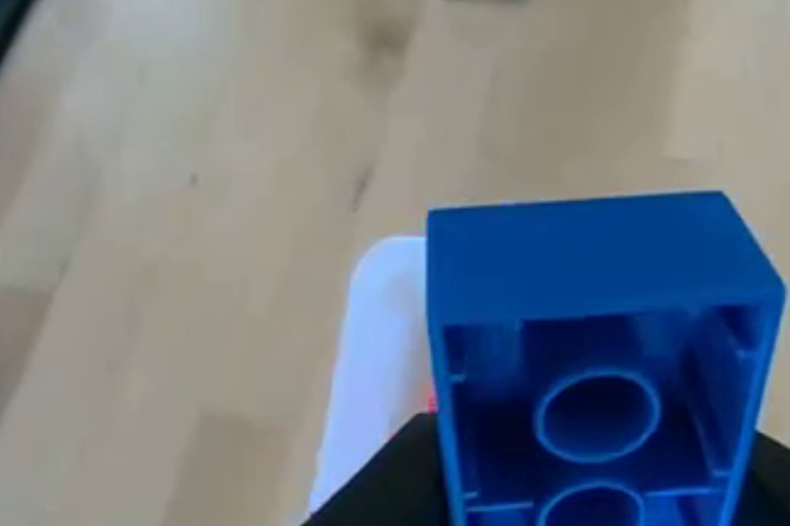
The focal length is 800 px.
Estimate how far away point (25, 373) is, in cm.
37.8
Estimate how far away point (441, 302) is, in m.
0.076
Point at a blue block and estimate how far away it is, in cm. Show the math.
Position in the image: (607, 299)
Endpoints: (442, 455), (752, 432)
Size in the image = sqrt((752 - 442)^2 + (455 - 432)^2) = 311 px
Actual size: about 3.1 cm
Distance from the camera = focal length * actual size / size in the image = 800 * 3.1 / 311 = 8.0 cm
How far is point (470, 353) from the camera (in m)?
0.079
